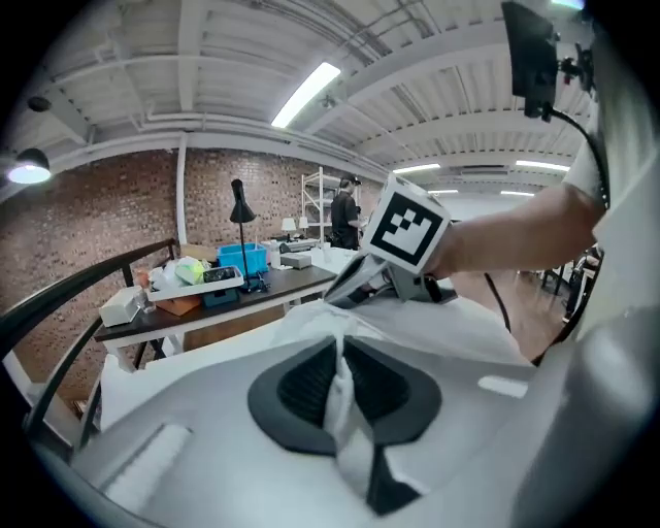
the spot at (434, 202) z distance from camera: 0.4 ft.
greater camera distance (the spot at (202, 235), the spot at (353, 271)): The spot at (202, 235).
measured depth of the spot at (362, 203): 13.8 ft.
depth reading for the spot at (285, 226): 7.0 ft.
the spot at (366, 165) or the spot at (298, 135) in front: The spot at (298, 135).
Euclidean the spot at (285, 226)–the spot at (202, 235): 4.4 ft.
